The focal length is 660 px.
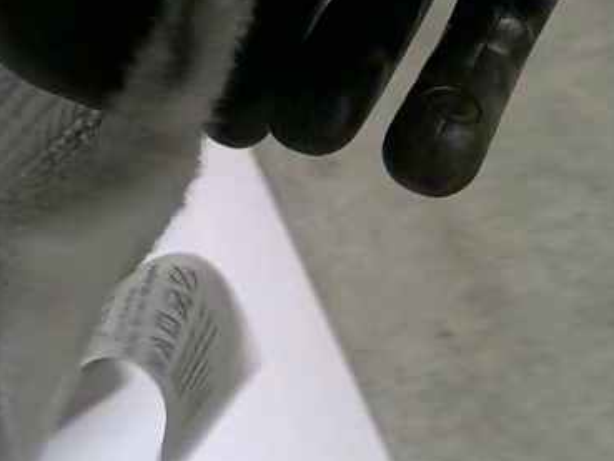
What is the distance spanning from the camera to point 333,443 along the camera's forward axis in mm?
616

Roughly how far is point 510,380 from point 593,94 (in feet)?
0.88

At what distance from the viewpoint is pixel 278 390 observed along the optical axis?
0.57m

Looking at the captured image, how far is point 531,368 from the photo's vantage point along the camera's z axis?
636 mm

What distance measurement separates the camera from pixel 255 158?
0.72m

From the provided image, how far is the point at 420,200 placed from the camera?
0.66 metres

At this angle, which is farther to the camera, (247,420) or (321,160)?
(321,160)

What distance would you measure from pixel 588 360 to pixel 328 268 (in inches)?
9.96

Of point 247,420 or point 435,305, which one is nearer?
point 247,420

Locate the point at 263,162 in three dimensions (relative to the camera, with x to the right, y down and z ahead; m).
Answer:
(-0.049, -0.076, 0.724)

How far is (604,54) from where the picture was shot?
58.4cm

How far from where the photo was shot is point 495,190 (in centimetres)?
63.2

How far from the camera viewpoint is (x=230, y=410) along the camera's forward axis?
0.51 meters

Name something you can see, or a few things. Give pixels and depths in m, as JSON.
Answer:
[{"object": "floor", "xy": [584, 355], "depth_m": 0.617}]

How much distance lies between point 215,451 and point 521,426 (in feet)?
1.02

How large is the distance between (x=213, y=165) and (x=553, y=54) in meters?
0.33

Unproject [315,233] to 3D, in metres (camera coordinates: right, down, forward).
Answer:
(0.007, 0.003, 0.708)
